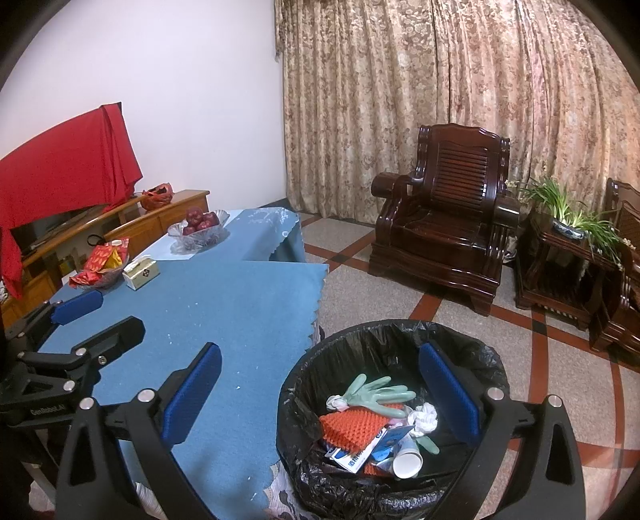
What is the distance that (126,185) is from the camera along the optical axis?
3.617 feet

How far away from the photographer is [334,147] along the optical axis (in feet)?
7.166

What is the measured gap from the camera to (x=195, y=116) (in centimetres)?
159.0

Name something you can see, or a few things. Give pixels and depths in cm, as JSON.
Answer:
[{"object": "blue-clothed table", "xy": [223, 316], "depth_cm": 52.5}, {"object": "pale green glove", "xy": [378, 395], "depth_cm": 37.7}, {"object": "white paper cup", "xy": [407, 464], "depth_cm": 26.3}, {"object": "black-lined trash bin", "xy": [400, 333], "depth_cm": 42.6}]

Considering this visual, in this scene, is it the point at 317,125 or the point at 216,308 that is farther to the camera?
the point at 317,125

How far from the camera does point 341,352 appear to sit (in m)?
0.417

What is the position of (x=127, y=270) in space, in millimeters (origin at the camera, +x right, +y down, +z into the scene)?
(-625, -8, 620)

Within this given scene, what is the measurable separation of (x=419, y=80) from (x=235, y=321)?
2081 millimetres

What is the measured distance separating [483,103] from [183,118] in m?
2.357

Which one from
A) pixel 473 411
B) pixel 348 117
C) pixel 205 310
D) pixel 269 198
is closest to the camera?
pixel 473 411

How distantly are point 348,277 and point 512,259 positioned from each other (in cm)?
132.6

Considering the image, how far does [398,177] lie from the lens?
127.1 cm

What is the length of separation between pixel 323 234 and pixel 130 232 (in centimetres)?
158.6

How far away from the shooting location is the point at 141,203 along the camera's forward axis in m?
1.319

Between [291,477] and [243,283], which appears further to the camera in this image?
[243,283]

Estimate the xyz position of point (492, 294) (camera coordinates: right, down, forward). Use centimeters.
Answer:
(90.2, 11.4, 105.5)

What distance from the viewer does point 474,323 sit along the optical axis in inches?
43.00

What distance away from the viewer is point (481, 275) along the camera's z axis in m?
1.074
